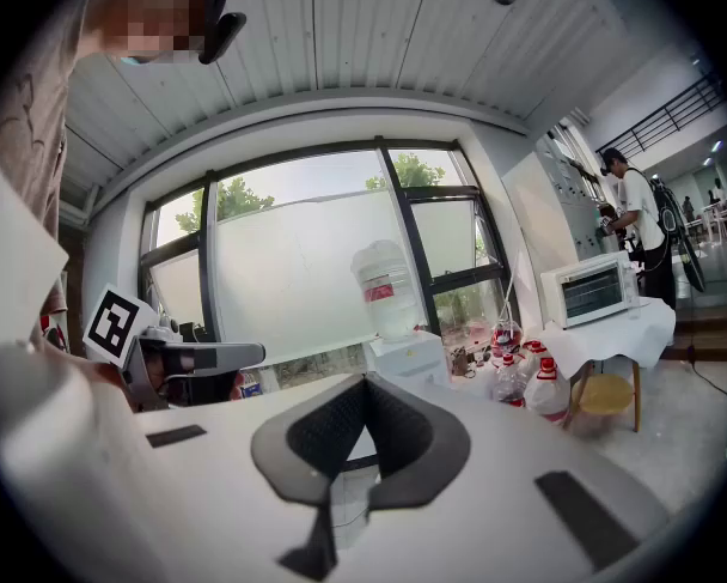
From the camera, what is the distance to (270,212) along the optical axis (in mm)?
1355

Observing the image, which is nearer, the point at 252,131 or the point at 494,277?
the point at 252,131

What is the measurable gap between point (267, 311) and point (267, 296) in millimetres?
120

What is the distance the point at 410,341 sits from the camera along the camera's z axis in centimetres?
77.2

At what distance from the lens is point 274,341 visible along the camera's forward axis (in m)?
1.287

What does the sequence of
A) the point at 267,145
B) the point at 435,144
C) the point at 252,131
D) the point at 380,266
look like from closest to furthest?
the point at 380,266 → the point at 252,131 → the point at 267,145 → the point at 435,144

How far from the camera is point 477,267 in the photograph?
1.454 m

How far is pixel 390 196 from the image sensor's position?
4.870 feet

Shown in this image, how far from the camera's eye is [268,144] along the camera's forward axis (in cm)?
123.4

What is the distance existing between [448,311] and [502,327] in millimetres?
508

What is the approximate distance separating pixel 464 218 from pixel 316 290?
157.1cm

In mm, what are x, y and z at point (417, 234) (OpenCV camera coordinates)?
(438, -459, 1385)

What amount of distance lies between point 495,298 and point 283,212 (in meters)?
2.213

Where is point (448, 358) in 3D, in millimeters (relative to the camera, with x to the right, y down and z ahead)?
(565, 446, 1106)

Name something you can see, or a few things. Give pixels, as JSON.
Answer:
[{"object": "toaster oven", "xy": [591, 291]}]

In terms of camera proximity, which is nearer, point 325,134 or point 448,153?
point 325,134

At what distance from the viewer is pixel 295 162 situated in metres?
1.420

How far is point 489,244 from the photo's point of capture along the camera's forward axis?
1578 millimetres
